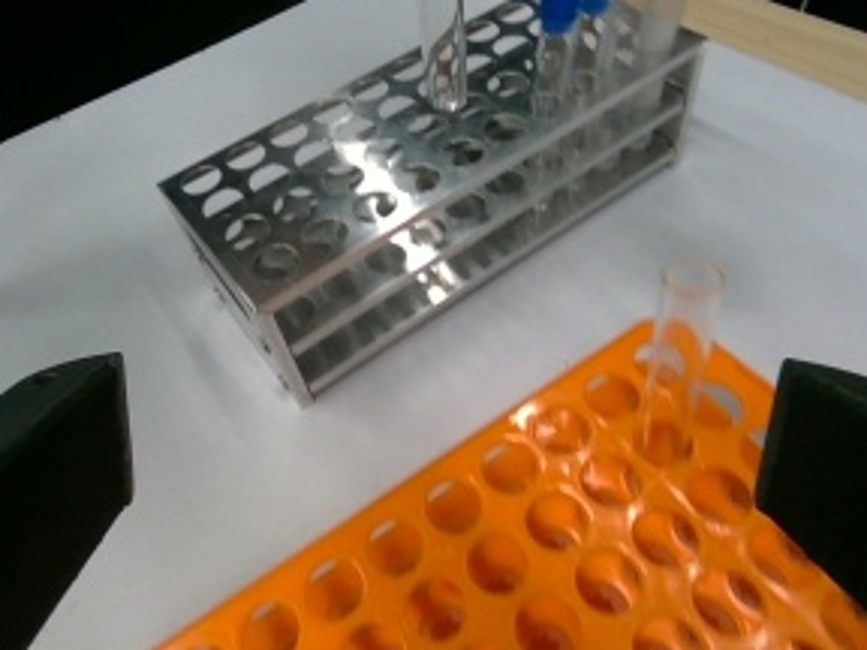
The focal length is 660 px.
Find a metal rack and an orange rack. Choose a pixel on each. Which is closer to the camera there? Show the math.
Metal rack: at (377, 200), depth ≈ 27.2 cm
Orange rack: at (573, 558), depth ≈ 19.2 cm
Depths: 19.2 < 27.2
Closer: orange rack
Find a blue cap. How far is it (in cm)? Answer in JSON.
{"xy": [561, 4], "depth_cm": 25.0}
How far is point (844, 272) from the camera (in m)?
0.296
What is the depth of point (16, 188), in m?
0.451
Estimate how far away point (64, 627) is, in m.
0.256
